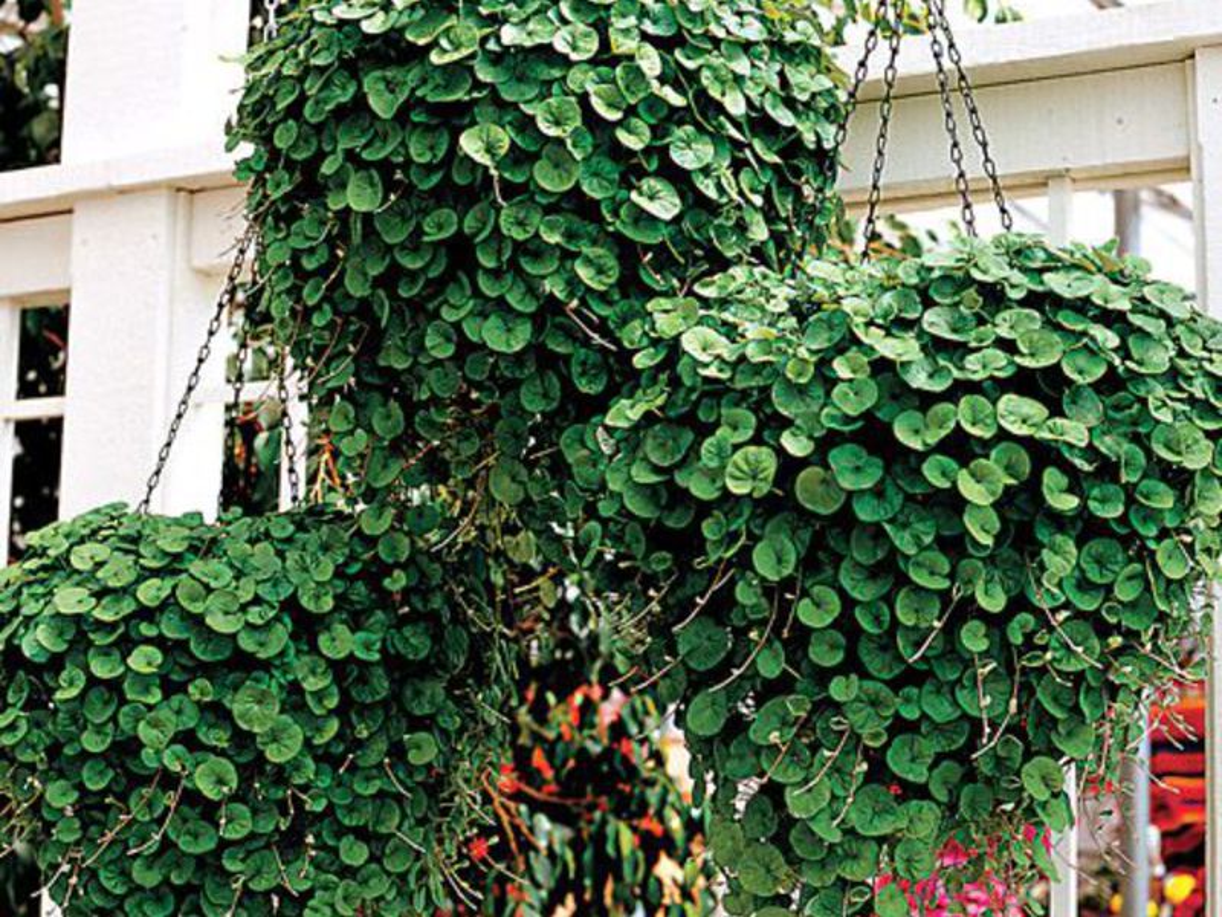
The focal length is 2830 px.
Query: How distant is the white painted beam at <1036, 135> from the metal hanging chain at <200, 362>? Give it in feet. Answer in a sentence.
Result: The distance separating the metal hanging chain at <200, 362> and the white painted beam at <1036, 135> is roughly 2.1 feet.
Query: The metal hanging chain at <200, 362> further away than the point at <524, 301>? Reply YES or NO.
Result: YES
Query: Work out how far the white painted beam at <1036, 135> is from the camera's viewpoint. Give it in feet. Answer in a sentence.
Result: Along the camera's viewing axis, the white painted beam at <1036, 135> is 6.9 feet out.
